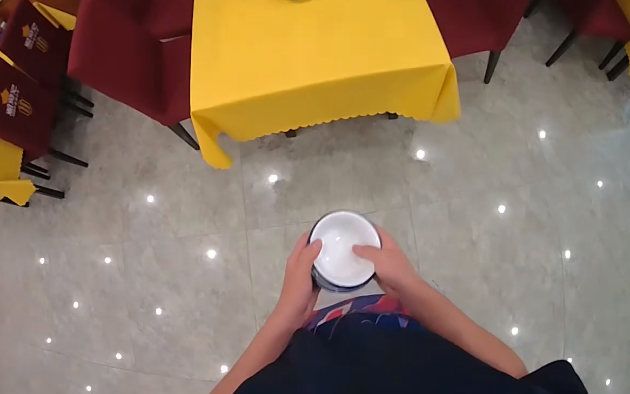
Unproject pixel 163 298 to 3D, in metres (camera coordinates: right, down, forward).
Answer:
(-0.793, 0.551, 1.578)

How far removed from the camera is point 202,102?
37.07 inches

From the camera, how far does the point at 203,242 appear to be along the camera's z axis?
1619 millimetres

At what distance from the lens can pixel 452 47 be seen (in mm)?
1004

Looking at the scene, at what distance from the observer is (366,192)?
5.169 feet

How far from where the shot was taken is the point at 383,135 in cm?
158.9

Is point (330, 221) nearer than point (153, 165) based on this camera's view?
Yes

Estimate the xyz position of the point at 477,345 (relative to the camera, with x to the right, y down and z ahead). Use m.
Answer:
(0.232, 0.209, 0.392)

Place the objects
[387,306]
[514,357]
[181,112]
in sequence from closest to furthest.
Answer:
[514,357] → [387,306] → [181,112]

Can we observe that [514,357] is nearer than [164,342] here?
Yes

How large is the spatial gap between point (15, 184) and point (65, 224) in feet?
1.68

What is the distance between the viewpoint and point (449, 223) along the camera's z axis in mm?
1468

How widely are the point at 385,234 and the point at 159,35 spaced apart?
1420mm

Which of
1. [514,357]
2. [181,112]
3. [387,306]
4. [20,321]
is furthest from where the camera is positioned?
[20,321]

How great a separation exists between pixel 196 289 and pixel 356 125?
3.804 feet

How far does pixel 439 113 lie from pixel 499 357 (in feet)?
2.93

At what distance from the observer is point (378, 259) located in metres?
0.48

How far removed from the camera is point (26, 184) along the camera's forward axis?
1.33 m

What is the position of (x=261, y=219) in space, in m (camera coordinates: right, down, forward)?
(-0.263, 0.114, 1.635)

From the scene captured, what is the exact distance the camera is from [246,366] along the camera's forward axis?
1.402 feet

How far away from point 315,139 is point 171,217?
87.0 centimetres

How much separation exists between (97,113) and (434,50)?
7.054 feet

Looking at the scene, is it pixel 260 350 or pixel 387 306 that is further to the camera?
pixel 387 306
